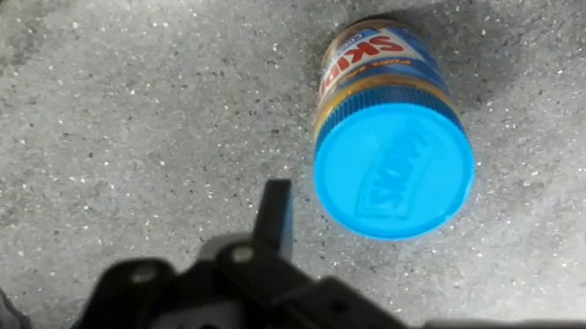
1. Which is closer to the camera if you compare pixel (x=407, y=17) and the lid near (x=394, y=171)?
That's the lid near (x=394, y=171).
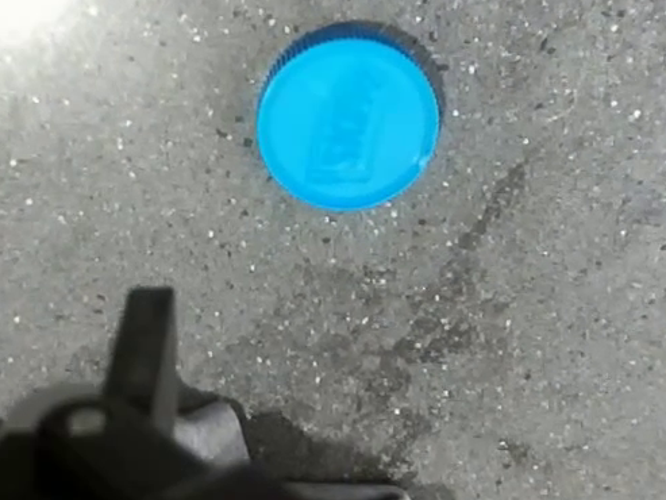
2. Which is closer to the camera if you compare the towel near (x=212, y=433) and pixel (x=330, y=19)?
That's pixel (x=330, y=19).
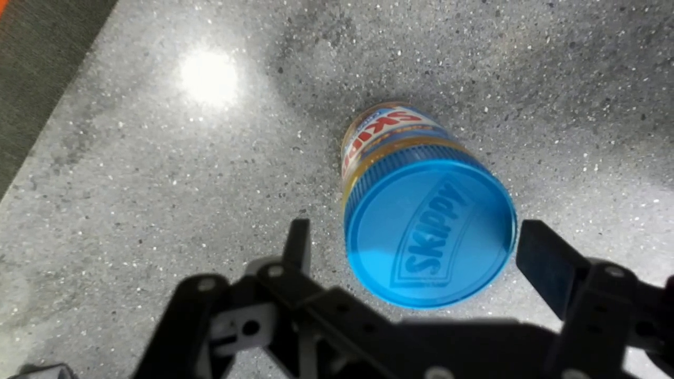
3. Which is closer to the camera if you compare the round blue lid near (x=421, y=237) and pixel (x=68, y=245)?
That's the round blue lid near (x=421, y=237).
